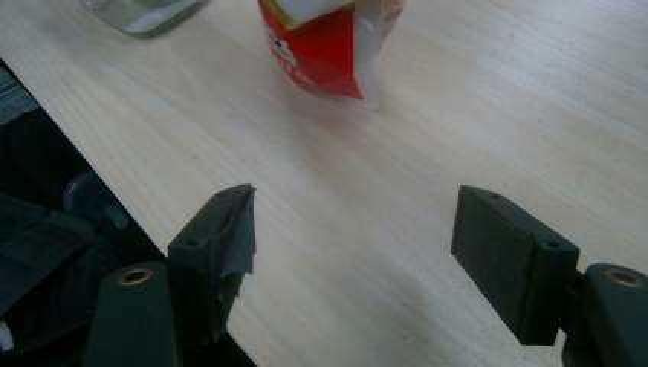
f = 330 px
**Estimate the camera's range to pixel (48, 23).**
9.0 inches

**Find the distance between pixel (45, 153) and the camera.**
11.4 inches

**Depth of pixel (358, 279) from the viewer?**
5.3 inches

**Which of these is closer to the viewer: pixel (639, 245) or pixel (84, 211)?**
pixel (639, 245)

**which of pixel (200, 112) and pixel (320, 283) does the camera see from farther away**
pixel (200, 112)

**What is the distance between pixel (84, 211) and pixel (320, 283), measured point to point?**
9.8 inches

